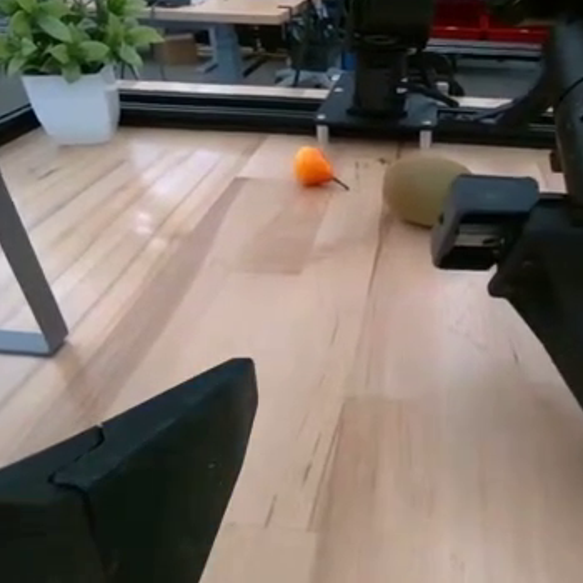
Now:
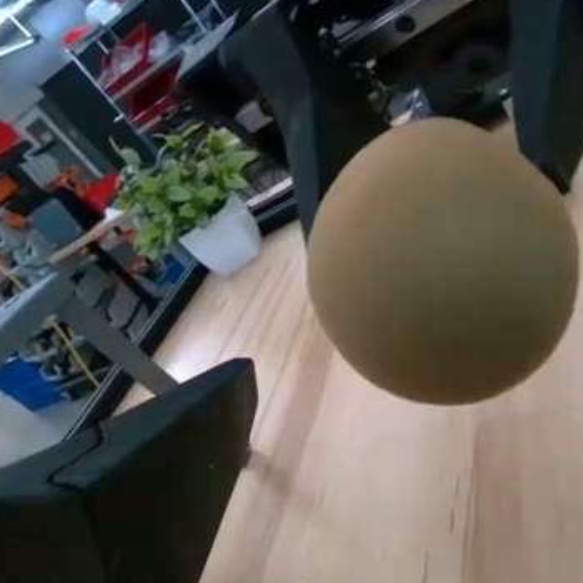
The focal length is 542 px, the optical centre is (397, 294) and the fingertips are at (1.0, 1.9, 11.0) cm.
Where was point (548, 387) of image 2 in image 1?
[417, 383]
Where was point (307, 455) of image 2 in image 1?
[140, 369]
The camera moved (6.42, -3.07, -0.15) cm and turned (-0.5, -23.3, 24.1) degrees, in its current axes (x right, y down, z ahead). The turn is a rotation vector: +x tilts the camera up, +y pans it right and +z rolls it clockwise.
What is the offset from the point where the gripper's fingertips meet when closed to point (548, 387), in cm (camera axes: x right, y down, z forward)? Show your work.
In image 1: (417, 383)
Lens distortion: small
With the camera's turn undone = (417, 383) rotated by (0.5, 23.3, -24.1) degrees = (687, 321)
Shift in x = 687 - 548 = 139 px
Pixels from centre = 687 - 397 = 290 px
Depth = (focal length * move right - pixels from centre * move ahead) / shift = (542 * 6.42 - 290 * (-0.15)) / 139 = (3479.64 - (-43.5)) / 139 = 3523.14 / 139 = 25.3 cm
Right of the camera = (x - centre x) * depth / focal length = (548 - 397) * 25.3 / 542 = 7.0 cm
Down from the camera = (y - centre y) * depth / focal length = (387 - 294) * 25.3 / 542 = 4.3 cm
Offset = (right, down, depth) - fingertips = (7.0, 4.3, 25.3) - (1.0, 1.9, 11.0) = (6.0, 2.4, 14.3) cm
Would the fingertips close on that exact spot? no
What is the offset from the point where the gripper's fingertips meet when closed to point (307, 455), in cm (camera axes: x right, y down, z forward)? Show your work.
In image 1: (140, 369)
Lens distortion: small
With the camera's turn undone = (140, 369) rotated by (0.5, 23.3, -24.1) degrees = (418, 404)
Shift in x = 418 - 307 = 111 px
Pixels from centre = 418 - 397 = 21 px
Depth = (focal length * move right - pixels from centre * move ahead) / shift = (542 * 6.42 - 21 * (-0.15)) / 111 = (3479.64 - (-3.15)) / 111 = 3482.79 / 111 = 31.4 cm
Right of the camera = (x - centre x) * depth / focal length = (307 - 397) * 31.4 / 542 = -5.2 cm
Down from the camera = (y - centre y) * depth / focal length = (455 - 294) * 31.4 / 542 = 9.3 cm
Offset = (right, down, depth) - fingertips = (-5.2, 9.3, 31.4) - (1.0, 1.9, 11.0) = (-6.2, 7.4, 20.4) cm
Would the fingertips close on that exact spot? no
